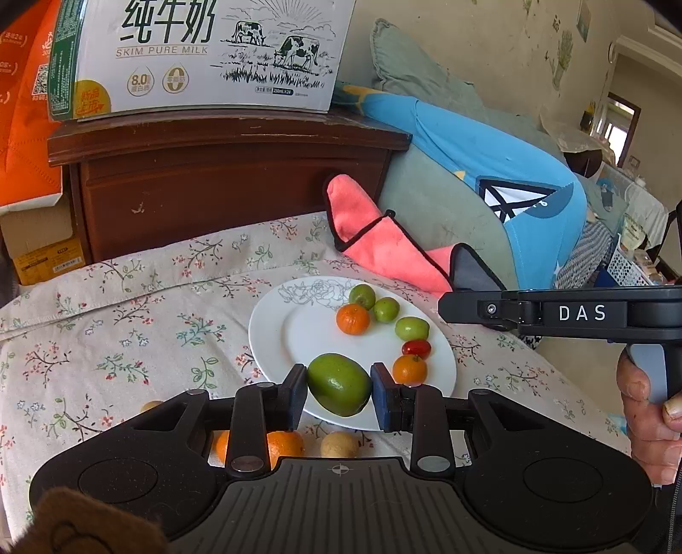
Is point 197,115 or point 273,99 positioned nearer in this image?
point 197,115

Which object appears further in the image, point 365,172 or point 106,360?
point 365,172

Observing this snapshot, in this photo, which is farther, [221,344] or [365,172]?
[365,172]

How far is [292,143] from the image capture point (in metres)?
0.359

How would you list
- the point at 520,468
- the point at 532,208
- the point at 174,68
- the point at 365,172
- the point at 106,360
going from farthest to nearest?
the point at 365,172
the point at 532,208
the point at 174,68
the point at 106,360
the point at 520,468

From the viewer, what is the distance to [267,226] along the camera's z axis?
38.5cm

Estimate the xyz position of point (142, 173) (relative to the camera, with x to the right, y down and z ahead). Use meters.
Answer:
(-0.206, -0.125, 0.265)

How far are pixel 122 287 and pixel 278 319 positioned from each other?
0.566 ft

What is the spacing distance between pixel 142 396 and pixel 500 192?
0.462m

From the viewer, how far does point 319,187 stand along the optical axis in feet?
1.424

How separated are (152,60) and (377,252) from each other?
392 mm

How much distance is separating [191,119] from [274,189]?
0.154 metres

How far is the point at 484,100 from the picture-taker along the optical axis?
1050 mm

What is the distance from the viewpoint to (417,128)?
0.446 m

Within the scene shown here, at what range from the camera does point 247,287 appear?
0.346 meters

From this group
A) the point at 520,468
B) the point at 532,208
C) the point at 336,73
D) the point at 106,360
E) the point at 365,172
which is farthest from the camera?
the point at 365,172

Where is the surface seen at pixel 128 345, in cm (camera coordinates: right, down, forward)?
(-19.6, 4.7, 24.1)

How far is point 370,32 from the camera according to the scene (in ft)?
1.951

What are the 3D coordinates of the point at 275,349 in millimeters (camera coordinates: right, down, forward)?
(-58, 48, 271)

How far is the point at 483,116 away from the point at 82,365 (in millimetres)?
1198

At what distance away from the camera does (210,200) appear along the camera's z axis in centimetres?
33.9

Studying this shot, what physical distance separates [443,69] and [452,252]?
2.558ft

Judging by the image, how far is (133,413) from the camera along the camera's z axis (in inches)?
7.72
